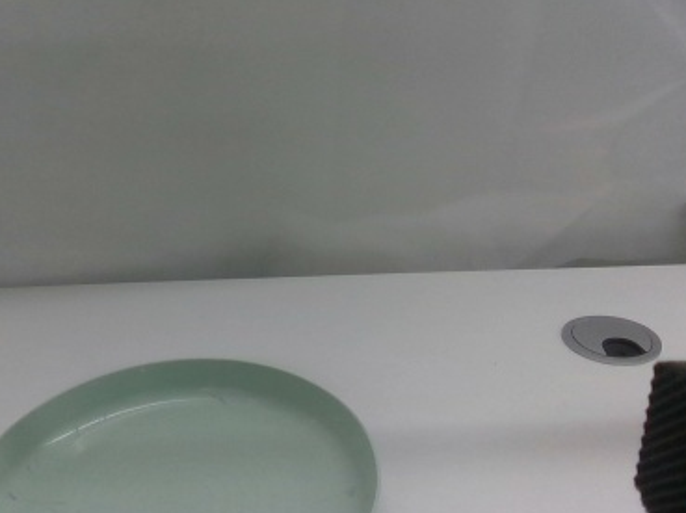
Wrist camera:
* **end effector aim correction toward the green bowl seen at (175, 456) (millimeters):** 54 to the left, 195 down
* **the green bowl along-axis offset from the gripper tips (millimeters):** 252
